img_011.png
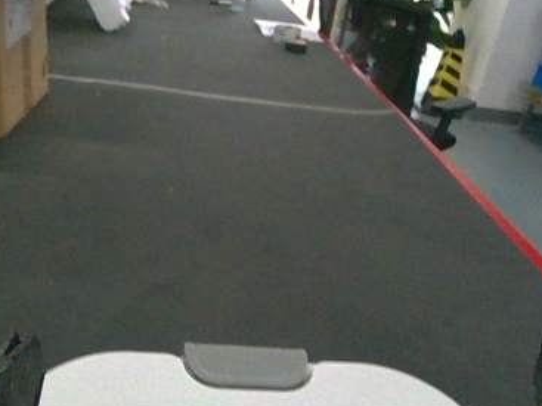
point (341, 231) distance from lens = 826 mm.
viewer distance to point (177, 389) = 272 mm.
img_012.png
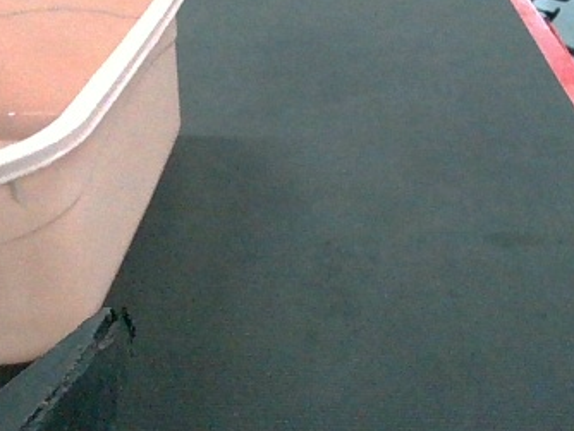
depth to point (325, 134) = 603 mm.
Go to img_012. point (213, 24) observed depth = 856 mm.
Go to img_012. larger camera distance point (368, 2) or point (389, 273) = Point (368, 2).
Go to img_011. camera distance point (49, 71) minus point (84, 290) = 669 mm.
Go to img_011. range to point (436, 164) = 1121 mm.
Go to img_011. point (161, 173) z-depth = 900 mm.
